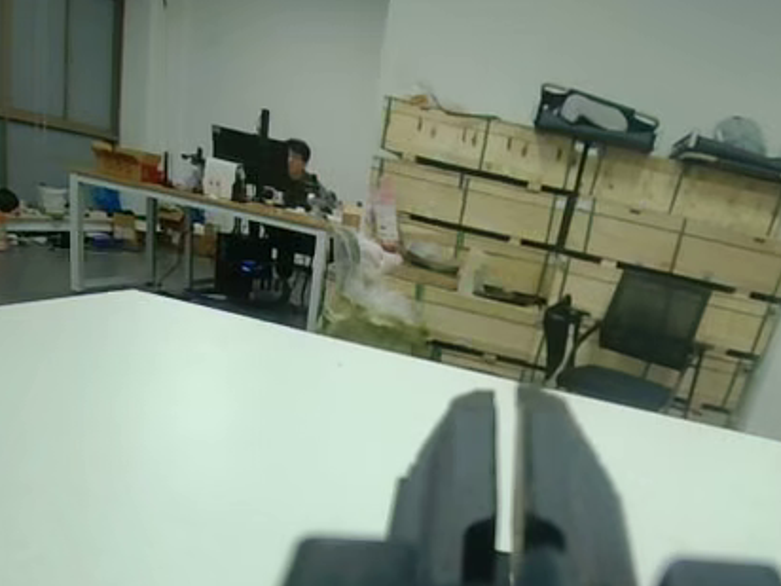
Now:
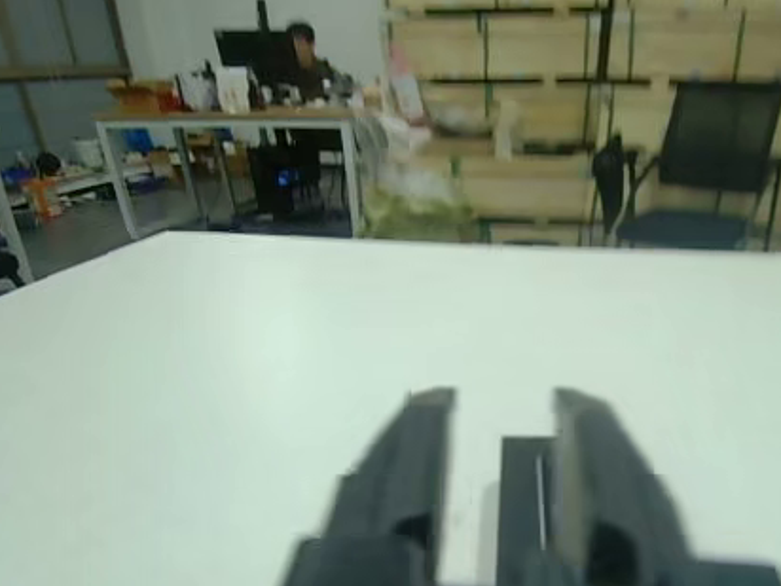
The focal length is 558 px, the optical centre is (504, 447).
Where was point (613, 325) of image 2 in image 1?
hidden
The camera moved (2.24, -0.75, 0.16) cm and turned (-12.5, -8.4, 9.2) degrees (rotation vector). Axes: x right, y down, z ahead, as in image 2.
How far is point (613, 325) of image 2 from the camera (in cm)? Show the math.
Match in image 1: hidden, so can't triangulate
Estimated depth ≈ 40.1 cm
